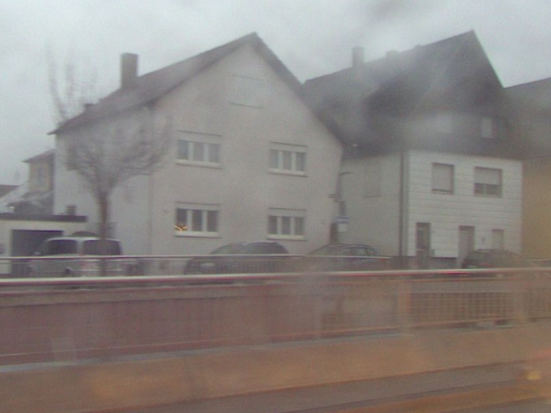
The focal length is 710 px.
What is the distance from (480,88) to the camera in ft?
137

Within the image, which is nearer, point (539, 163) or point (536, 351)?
point (536, 351)

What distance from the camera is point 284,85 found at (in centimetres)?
3252

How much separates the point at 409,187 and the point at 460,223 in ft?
14.3

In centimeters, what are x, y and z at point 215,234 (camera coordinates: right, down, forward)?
(-252, 113, 2980)

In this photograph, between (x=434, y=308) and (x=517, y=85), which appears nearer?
(x=434, y=308)

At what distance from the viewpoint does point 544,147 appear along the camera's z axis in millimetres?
46421

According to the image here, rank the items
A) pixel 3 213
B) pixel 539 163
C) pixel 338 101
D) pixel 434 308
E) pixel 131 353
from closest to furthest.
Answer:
pixel 434 308
pixel 131 353
pixel 3 213
pixel 338 101
pixel 539 163

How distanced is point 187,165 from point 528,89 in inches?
1263

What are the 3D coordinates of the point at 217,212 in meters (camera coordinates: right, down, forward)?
(-2.47, 0.22, 29.95)

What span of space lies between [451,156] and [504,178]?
423 cm

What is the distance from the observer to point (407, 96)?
39.6 m

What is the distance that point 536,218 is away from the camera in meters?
47.4

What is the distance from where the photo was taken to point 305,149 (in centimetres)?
3322

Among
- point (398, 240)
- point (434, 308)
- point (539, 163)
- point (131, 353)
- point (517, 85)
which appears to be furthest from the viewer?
point (517, 85)

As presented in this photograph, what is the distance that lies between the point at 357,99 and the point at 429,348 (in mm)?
35324

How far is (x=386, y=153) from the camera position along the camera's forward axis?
3954 cm

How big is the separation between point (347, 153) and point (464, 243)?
7800 mm

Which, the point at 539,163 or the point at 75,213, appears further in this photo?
the point at 539,163

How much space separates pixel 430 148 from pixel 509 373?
3256 cm

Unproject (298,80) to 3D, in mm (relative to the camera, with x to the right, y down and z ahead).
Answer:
(845, -5337, 32457)

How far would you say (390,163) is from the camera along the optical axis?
3920cm

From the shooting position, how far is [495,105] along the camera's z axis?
4241cm
